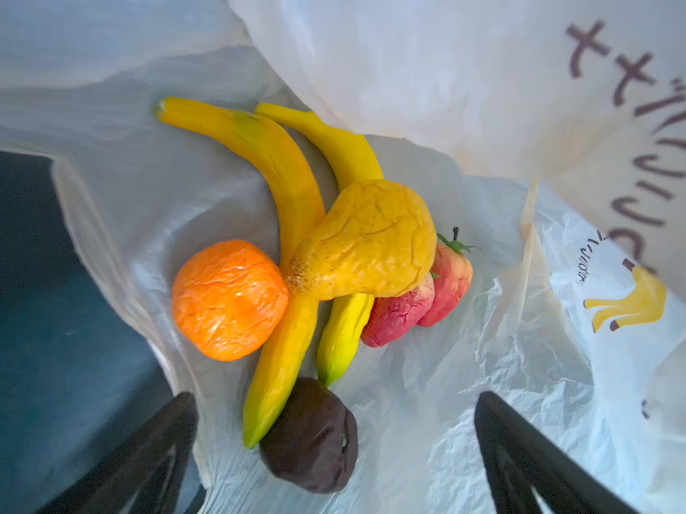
Does point (x=251, y=257) sit beyond the 340 mm mark from the camera? Write 1 for yes and 0 for no. 0
What is the true 3D distance from point (x=452, y=356) to point (x=33, y=222) in millimeters? No need to be exact. Around 305 mm.
quick q: point (x=452, y=356) farther from cam than point (x=16, y=407)? Write 1 for yes and 0 for no. 1
Could you estimate how far point (x=33, y=222) is from the camera in millimeters? No need to be exact. Around 121 mm.
Between point (x=16, y=407) and point (x=293, y=187), what's the distance in millimeters? No need to be exact. Around 159 mm.
What is the true 3D distance from point (x=106, y=350) to point (x=127, y=161) in millimeters? No need to be exact. Around 88 mm.
